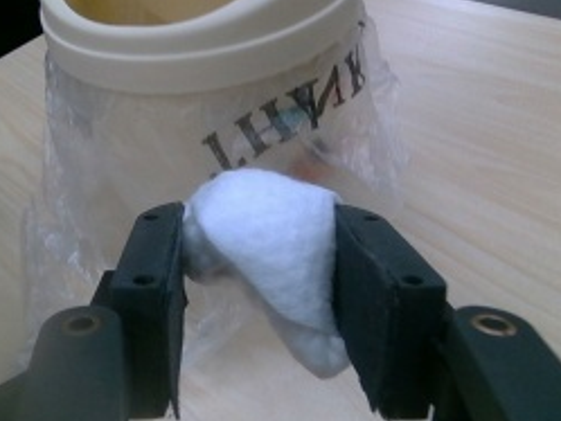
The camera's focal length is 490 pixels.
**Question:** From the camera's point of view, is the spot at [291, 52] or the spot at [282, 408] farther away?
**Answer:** the spot at [282, 408]

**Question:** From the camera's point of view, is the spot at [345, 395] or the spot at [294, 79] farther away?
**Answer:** the spot at [345, 395]

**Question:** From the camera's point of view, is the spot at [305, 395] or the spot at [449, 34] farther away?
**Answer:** the spot at [449, 34]

